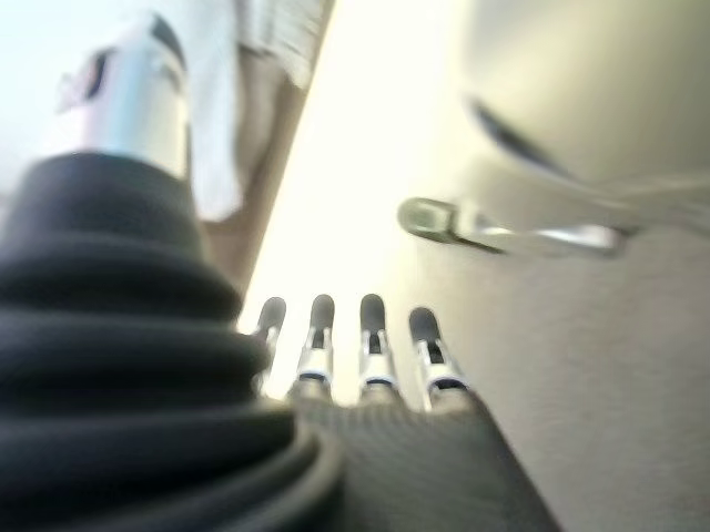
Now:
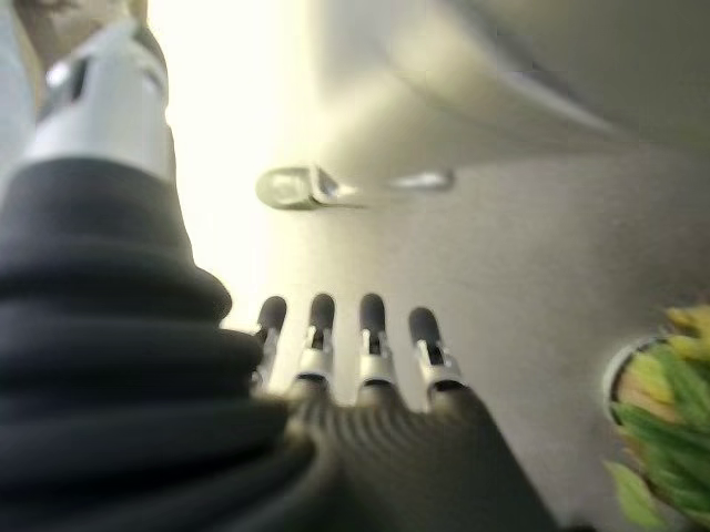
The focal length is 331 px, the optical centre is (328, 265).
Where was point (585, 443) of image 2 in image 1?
out of view
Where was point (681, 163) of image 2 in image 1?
out of view
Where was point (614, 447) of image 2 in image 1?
out of view
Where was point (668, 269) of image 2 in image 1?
out of view
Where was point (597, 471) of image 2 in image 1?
out of view
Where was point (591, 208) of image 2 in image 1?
out of view
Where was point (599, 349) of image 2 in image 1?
out of view
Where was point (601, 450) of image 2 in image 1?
out of view
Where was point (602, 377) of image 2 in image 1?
out of view
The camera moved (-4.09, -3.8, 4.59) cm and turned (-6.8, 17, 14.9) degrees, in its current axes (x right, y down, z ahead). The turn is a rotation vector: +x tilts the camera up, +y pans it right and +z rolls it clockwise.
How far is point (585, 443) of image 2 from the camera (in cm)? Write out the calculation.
Same point in image 1: out of view, so can't triangulate
Depth ≈ 63.4 cm
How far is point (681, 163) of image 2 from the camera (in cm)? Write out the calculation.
Same point in image 1: out of view, so can't triangulate
Depth ≈ 54.6 cm
